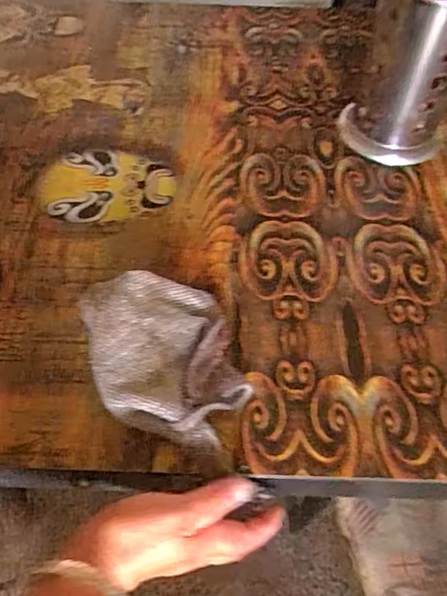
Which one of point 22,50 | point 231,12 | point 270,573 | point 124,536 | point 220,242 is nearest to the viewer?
point 124,536

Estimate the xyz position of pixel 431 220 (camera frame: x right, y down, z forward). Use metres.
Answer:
(0.212, -0.079, 0.538)

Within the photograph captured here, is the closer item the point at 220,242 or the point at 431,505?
the point at 220,242

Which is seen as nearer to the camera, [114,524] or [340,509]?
[114,524]

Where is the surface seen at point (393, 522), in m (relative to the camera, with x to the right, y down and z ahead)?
(0.208, 0.275, 0.638)

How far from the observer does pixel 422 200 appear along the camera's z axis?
55.3cm

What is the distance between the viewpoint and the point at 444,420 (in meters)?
0.41

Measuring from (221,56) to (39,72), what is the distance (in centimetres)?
23.8

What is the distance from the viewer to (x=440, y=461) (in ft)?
1.27

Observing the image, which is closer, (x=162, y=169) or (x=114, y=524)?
(x=114, y=524)

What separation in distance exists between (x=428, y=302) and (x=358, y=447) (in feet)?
0.53

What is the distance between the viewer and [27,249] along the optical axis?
49.9 centimetres

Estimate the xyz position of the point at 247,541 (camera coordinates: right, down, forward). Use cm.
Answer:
(1.6, 16.4, 34.8)

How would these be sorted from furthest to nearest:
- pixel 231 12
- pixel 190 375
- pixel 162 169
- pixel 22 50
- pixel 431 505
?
pixel 231 12
pixel 22 50
pixel 431 505
pixel 162 169
pixel 190 375

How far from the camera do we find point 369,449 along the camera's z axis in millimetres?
391

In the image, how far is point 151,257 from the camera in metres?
0.49

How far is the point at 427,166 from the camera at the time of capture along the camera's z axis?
0.59 m

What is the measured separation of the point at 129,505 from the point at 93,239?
27.1 centimetres

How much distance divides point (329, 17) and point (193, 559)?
758 millimetres

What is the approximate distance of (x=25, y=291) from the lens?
46.9 centimetres

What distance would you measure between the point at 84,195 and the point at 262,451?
31.8 cm

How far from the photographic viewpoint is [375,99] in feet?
1.98

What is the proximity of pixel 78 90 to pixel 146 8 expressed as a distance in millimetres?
251
